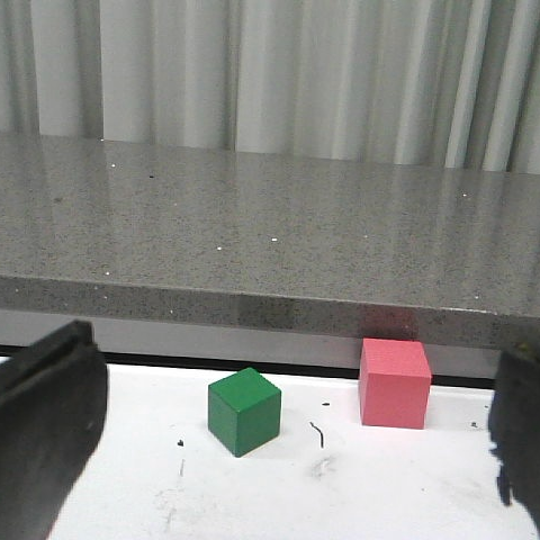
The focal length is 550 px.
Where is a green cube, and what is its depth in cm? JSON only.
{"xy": [245, 402], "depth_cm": 47.3}
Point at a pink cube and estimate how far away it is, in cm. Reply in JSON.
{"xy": [395, 374], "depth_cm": 50.6}
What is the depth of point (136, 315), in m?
0.58
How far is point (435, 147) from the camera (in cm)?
116.8
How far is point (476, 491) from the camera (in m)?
0.47
